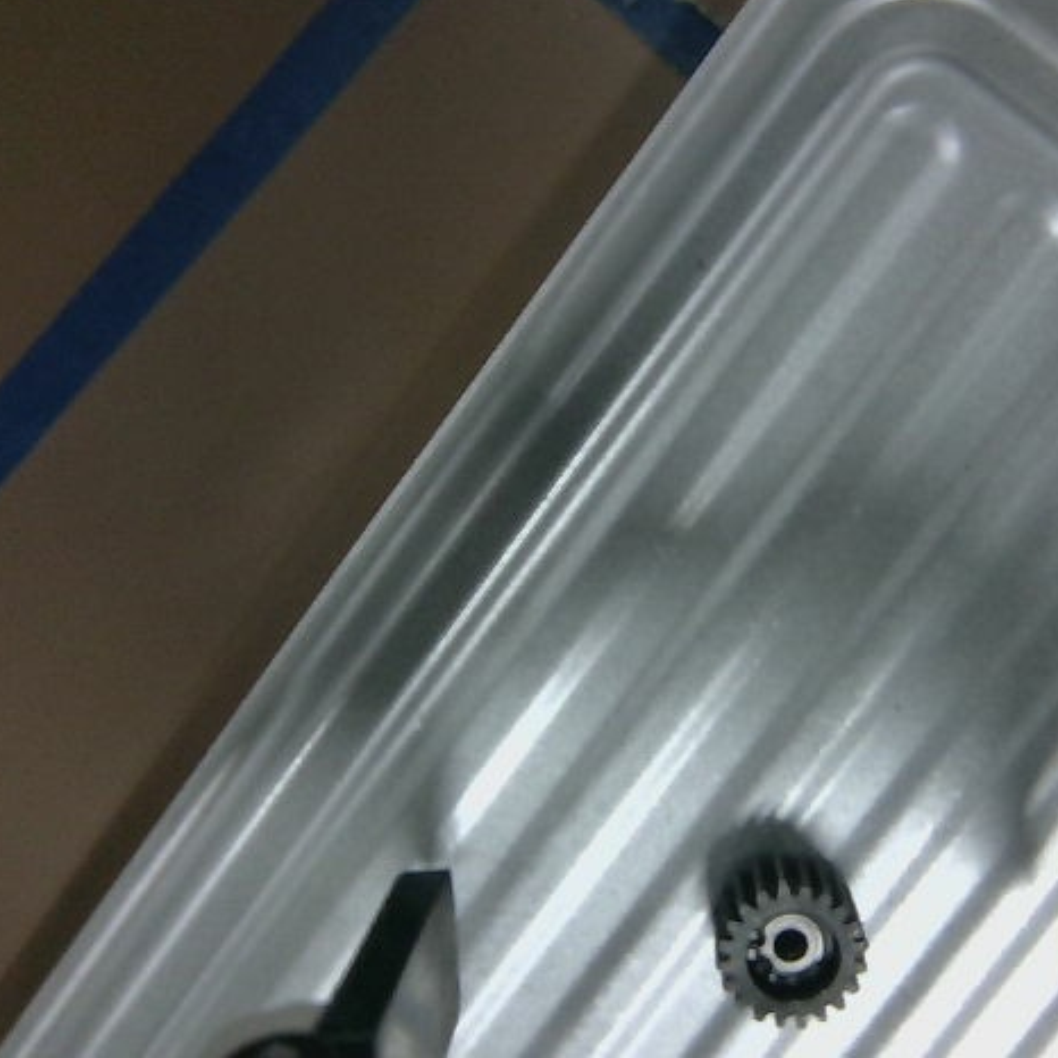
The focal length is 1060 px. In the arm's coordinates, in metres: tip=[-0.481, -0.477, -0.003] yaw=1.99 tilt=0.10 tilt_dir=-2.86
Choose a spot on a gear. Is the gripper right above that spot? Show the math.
Gear: at (788, 922)
Where the gripper would land: (756, 893)
Offset right in the picture ≈ 0.004 m
Offset up in the picture ≈ -0.001 m
Picture right, in the arm's axes = (cos(yaw), sin(yaw)) = (cos(1.99), sin(1.99)) = (-0.407, 0.913)
Picture up, in the arm's axes = (-sin(yaw), cos(yaw)) = (-0.913, -0.407)
Move = offset right × picture right + offset up × picture up = 0.004 × (-0.407, 0.913) + (-0.001) × (-0.913, -0.407) = (-0.001, 0.004) m
New position = tip + move = (-0.481, -0.477) + (-0.001, 0.004) = (-0.482, -0.473) m
Length of the move = √((-0.001)² + 0.004²) = 0.004 m
Lined up (within 0.02 m)? 0.004 < 0.02, so yes
